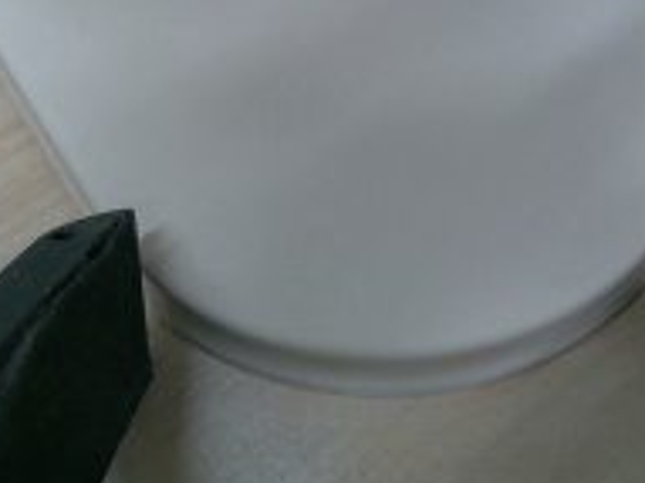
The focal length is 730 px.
Is the surface at (197, 123) in excess of 19 cm from the lens? No.
Please determine how far apart the surface at (308, 346) and the surface at (197, 123) are. Tell me briefly. ~3.5 cm
I'd like the distance from the camera to the surface at (285, 278). Tell me briefly. Roughly 9.0 cm from the viewpoint.
Quick one: depth of the surface at (336, 177)? Answer in a sentence. It's 9.6 cm away.
For this image, is the surface at (450, 21) less than 25 cm away from the camera? Yes.
